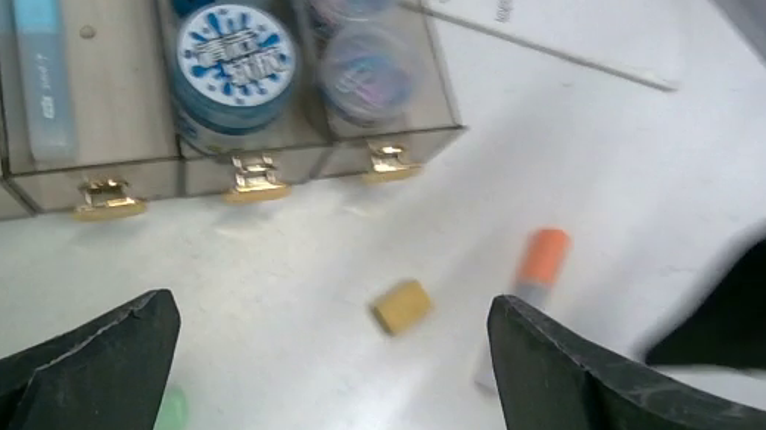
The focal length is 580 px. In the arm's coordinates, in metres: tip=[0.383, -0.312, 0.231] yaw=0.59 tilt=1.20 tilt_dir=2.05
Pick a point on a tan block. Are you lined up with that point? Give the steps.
Tan block: pixel (402, 307)
Going straight down, the gripper lands at: (242, 368)
Offset right in the picture ≈ 0.097 m
Offset up in the picture ≈ 0.040 m
Picture right, in the arm's axes = (cos(yaw), sin(yaw)) = (cos(0.59), sin(0.59)) = (0.831, 0.556)
Picture up, in the arm's axes = (-sin(yaw), cos(yaw)) = (-0.556, 0.831)
Move = offset right × picture right + offset up × picture up = 0.097 × (0.831, 0.556) + 0.040 × (-0.556, 0.831) = (0.058, 0.087) m
New position = tip + move = (0.383, -0.312) + (0.058, 0.087) = (0.441, -0.225) m
Distance to move = √(0.058² + 0.087²) = 0.105 m
Lined up (within 0.02 m)? 0.105 ≥ 0.02, so no
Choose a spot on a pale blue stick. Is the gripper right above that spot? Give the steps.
Pale blue stick: pixel (40, 50)
Going straight down, the gripper lands at: (242, 368)
Offset right in the picture ≈ -0.130 m
Offset up in the picture ≈ 0.174 m
Picture right, in the arm's axes = (cos(yaw), sin(yaw)) = (cos(0.59), sin(0.59)) = (0.831, 0.556)
Picture up, in the arm's axes = (-sin(yaw), cos(yaw)) = (-0.556, 0.831)
Move = offset right × picture right + offset up × picture up = -0.130 × (0.831, 0.556) + 0.174 × (-0.556, 0.831) = (-0.205, 0.072) m
New position = tip + move = (0.383, -0.312) + (-0.205, 0.072) = (0.178, -0.240) m
Distance to move = √((-0.205)² + 0.072²) = 0.217 m
Lined up (within 0.02 m)? 0.217 ≥ 0.02, so no
